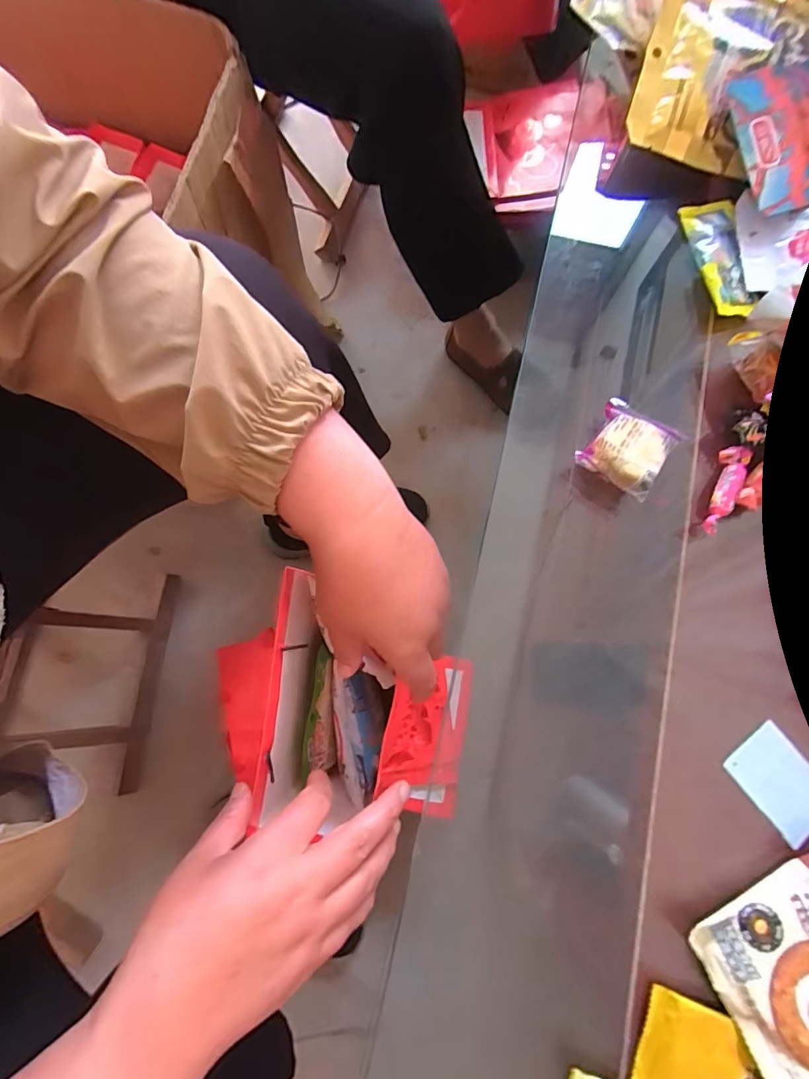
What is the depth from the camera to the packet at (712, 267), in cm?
34.1
